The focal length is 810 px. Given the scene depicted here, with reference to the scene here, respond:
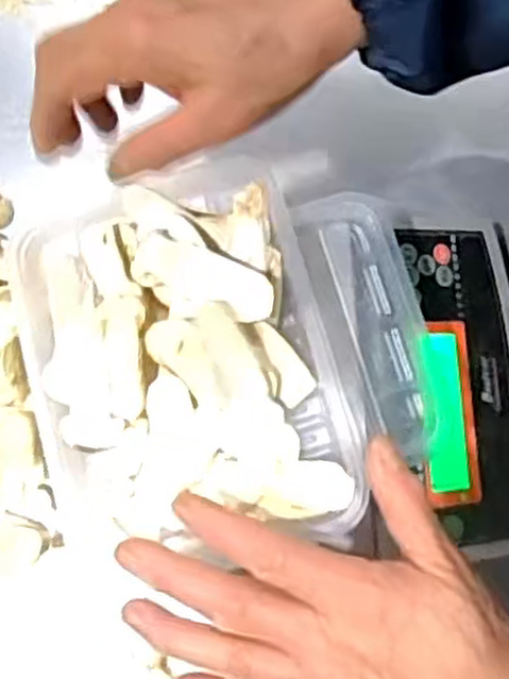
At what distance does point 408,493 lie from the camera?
0.35 meters

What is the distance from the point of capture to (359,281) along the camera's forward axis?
0.41 m

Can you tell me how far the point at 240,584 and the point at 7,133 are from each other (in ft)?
1.12

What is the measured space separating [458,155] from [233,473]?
26.3cm

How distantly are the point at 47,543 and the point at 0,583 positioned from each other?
0.113 ft

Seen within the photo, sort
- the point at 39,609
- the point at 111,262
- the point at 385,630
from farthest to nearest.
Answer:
1. the point at 39,609
2. the point at 111,262
3. the point at 385,630

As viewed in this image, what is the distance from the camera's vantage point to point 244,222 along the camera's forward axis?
387 millimetres

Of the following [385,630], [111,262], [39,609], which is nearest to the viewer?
[385,630]

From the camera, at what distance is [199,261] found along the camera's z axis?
37.9 centimetres

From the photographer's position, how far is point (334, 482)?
1.237ft

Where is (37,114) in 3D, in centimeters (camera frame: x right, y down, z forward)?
(-9.3, -9.8, 34.3)

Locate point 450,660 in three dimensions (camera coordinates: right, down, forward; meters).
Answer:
(0.076, 0.121, 0.330)

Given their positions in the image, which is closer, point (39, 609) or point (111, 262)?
point (111, 262)

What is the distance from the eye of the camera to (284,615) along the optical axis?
0.34 meters

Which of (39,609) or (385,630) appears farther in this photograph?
(39,609)

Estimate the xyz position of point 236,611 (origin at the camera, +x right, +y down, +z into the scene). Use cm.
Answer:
(-0.6, 10.2, 33.4)

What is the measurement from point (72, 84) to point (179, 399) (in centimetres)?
15.2

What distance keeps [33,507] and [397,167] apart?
305 mm

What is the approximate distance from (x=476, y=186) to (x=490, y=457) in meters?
0.17

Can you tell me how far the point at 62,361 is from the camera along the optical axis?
1.270 feet

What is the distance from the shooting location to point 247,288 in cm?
37.9

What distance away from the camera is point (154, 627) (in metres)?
0.35
